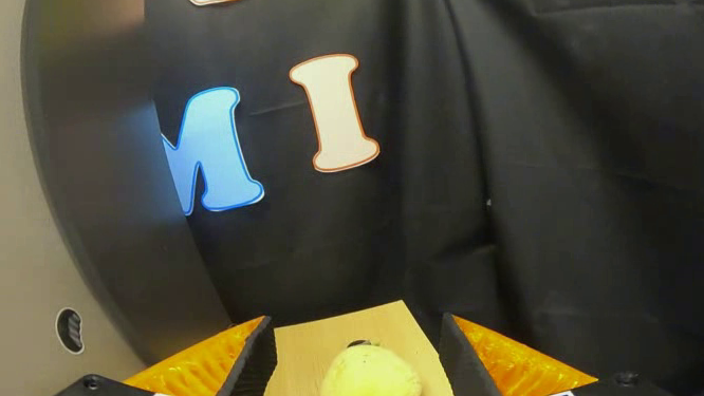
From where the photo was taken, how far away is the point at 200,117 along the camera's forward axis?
0.68 meters

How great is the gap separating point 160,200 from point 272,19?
0.56m

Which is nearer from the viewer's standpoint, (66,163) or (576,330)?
(66,163)

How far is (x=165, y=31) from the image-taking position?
0.62 m

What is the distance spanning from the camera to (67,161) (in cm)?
22.7

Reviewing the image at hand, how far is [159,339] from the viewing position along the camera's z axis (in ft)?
1.04

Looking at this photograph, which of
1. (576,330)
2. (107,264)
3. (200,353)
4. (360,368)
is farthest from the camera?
(576,330)

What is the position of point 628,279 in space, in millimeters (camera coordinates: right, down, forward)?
(553, 194, 491)

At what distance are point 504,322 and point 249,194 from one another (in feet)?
2.48

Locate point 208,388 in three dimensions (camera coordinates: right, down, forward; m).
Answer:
(-0.045, 0.069, 0.085)

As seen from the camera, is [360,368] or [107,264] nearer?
[107,264]

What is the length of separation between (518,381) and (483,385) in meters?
0.01

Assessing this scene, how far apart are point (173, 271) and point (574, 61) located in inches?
32.28

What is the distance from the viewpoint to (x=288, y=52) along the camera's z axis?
0.73 meters

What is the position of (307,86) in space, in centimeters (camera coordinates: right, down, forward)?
(-10.7, -30.0, 75.3)

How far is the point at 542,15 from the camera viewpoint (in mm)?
521

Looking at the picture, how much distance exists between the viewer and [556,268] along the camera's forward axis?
641 mm

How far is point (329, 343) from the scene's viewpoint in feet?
2.30

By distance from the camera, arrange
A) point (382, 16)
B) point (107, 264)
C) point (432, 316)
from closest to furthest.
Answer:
point (107, 264), point (382, 16), point (432, 316)

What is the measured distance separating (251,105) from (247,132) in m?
0.07

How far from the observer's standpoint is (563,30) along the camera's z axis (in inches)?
19.51

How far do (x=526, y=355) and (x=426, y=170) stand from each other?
0.75 meters

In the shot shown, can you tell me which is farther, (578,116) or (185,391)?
(578,116)
